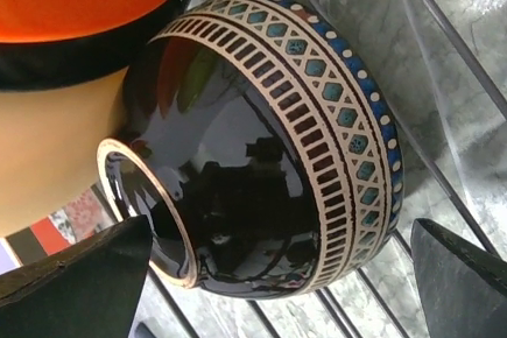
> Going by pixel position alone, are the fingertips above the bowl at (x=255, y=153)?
No
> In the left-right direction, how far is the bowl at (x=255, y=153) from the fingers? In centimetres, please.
Left: 0.5 cm
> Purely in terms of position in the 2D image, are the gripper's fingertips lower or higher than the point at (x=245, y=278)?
Higher
